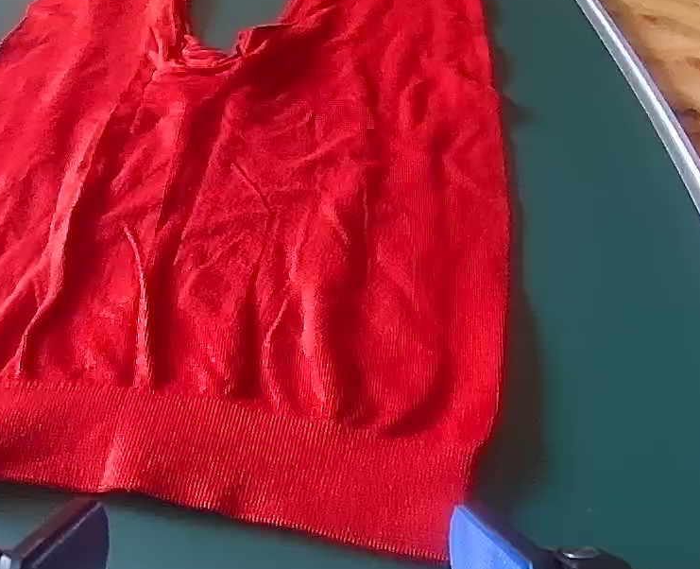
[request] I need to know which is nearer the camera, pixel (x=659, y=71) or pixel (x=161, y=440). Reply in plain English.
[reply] Looks like pixel (x=161, y=440).
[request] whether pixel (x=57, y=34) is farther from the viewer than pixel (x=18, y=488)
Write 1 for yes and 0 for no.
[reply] 1
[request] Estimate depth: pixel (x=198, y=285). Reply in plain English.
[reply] 10.7 in or so.
